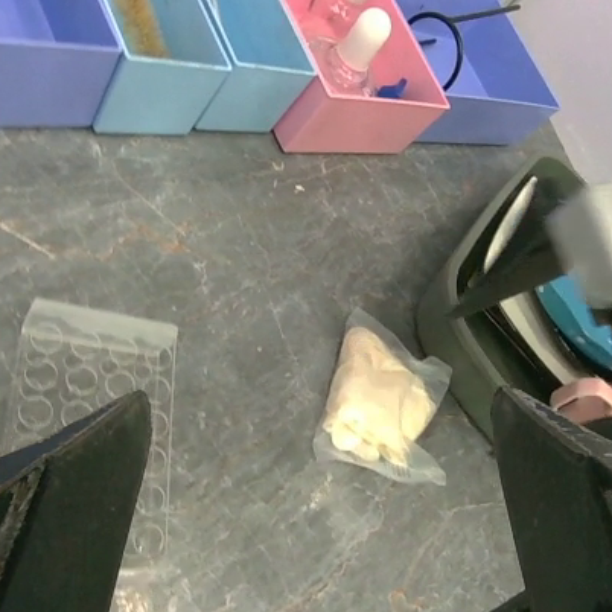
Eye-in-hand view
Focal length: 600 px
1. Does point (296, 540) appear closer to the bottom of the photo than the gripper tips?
Yes.
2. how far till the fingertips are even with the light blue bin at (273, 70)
The remaining forward travel before the fingers are even with the light blue bin at (273, 70) is 0.320 m.
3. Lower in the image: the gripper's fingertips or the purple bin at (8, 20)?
In the image, the gripper's fingertips appear lower than the purple bin at (8, 20).
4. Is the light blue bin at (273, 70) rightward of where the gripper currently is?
No.
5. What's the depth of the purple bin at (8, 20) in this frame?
The depth of the purple bin at (8, 20) is 0.387 m.
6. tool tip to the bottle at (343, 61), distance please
Measured at the fingertips, my distance to the bottle at (343, 61) is 0.395 m.
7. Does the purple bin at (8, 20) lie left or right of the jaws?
Horizontally, the purple bin at (8, 20) is offset from the gripper to the left.
